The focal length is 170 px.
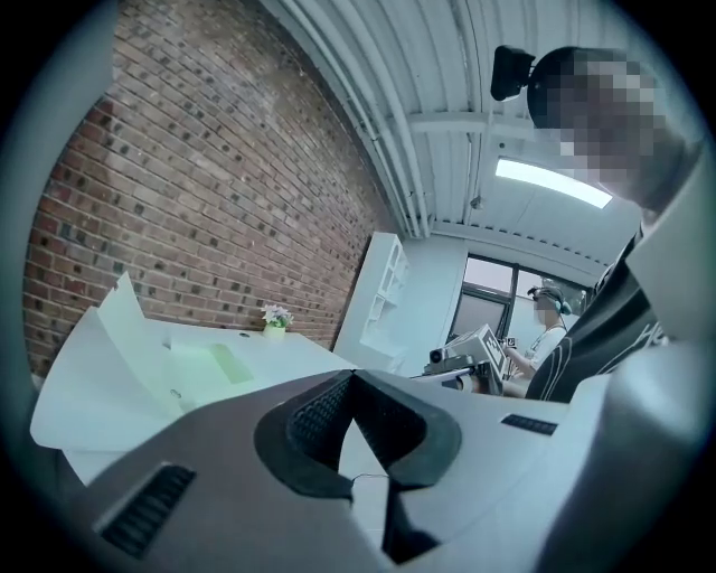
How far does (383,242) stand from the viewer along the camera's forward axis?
170.7cm

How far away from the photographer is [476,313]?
2.486 metres

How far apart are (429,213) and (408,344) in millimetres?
2153

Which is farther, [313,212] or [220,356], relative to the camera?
[313,212]

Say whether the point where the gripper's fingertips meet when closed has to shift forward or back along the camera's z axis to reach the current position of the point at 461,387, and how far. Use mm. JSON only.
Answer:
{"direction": "forward", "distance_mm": 46}

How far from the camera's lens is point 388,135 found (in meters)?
1.154

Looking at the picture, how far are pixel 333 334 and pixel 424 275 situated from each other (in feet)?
5.714

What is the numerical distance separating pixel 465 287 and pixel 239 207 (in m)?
3.181

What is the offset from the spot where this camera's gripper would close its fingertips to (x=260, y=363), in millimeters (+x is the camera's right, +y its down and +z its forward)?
(-397, 266, 492)

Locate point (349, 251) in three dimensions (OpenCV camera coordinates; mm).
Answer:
(-54, -329, 1606)

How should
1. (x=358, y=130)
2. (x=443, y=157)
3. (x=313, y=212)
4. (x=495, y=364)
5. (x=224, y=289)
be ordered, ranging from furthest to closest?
(x=443, y=157)
(x=358, y=130)
(x=313, y=212)
(x=224, y=289)
(x=495, y=364)

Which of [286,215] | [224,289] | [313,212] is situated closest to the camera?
[224,289]

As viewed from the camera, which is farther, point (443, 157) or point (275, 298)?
point (443, 157)

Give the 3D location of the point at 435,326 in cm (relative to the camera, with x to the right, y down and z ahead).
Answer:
(120.4, 61.4, 234.6)

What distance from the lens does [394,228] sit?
2447 mm

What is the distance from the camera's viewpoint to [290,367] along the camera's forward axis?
2.201ft

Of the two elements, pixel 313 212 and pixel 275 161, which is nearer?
pixel 275 161

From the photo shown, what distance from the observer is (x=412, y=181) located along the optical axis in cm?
173.3

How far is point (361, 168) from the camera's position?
4.698 feet

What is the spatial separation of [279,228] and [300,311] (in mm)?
624

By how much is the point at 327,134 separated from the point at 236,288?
121.1 cm

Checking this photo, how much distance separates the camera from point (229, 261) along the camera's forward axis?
2.375 ft

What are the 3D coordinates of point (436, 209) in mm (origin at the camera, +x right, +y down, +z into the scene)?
(1316, -1218, 2433)

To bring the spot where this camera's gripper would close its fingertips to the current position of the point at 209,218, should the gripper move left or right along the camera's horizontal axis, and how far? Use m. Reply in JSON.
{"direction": "left", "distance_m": 0.660}

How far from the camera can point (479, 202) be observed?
144.6 cm

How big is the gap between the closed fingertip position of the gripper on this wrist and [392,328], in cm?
256.2

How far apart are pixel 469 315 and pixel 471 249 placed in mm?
1167
